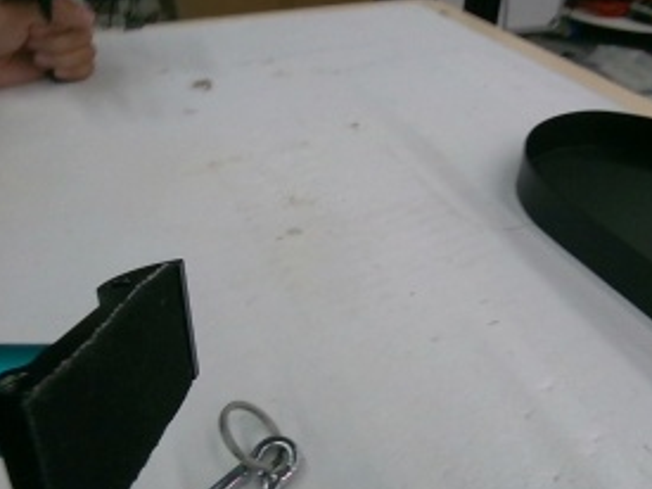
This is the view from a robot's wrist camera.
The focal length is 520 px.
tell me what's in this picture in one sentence a worn white tabletop with a black tray on the right, a metal ring and clip near the bottom, a black gripper finger at the lower left and a person's hand in the top left corner.
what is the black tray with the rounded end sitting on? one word table
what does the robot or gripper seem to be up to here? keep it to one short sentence it seems to be reaching toward a metal clip with a ring on a white table.
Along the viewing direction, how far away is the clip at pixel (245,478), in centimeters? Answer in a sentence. The camera sees the clip at pixel (245,478) at a depth of 19.1cm.
